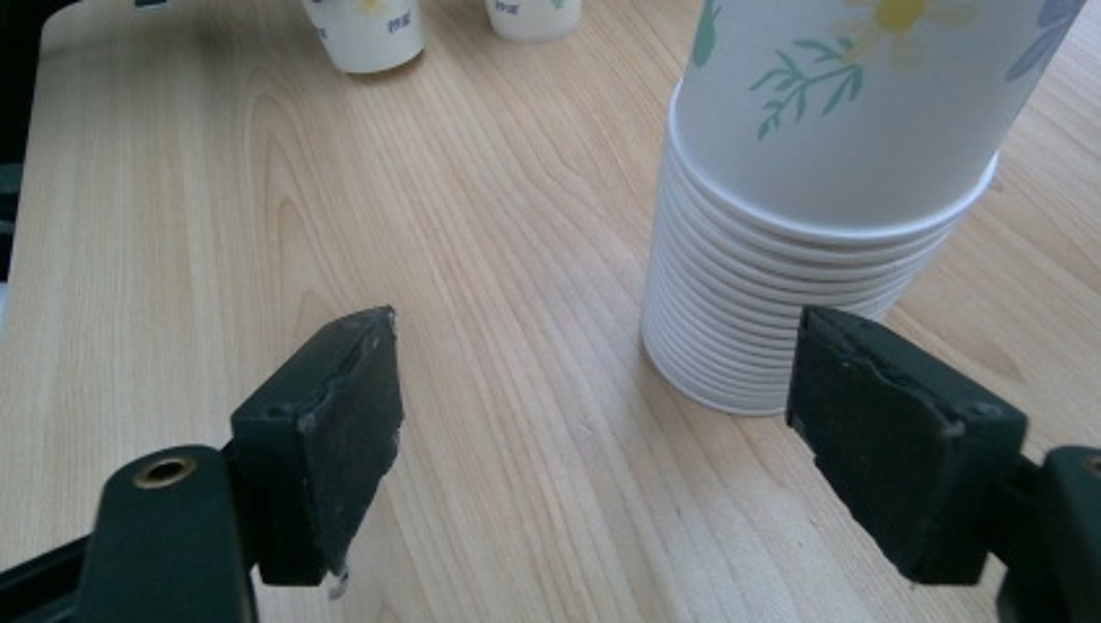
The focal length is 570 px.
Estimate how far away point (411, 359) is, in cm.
21.3
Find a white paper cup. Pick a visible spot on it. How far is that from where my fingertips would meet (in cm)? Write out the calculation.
Where the fingertips would meet: pixel (593, 354), depth ≈ 11.2 cm
White paper cup: pixel (370, 29), depth ≈ 28.6 cm
Forward = object depth - fingertip depth = 28.6 - 11.2 = 17.4 cm
Right of the fingertips ≈ -9.9 cm
Down from the fingertips ≈ -15.3 cm
Straight-line distance = sqrt(forward^2 + right^2 + down^2) = sqrt(17.4^2 + (-9.9)^2 + (-15.3)^2) = 25.2 cm
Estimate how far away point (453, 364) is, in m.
0.21
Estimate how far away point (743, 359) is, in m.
0.16
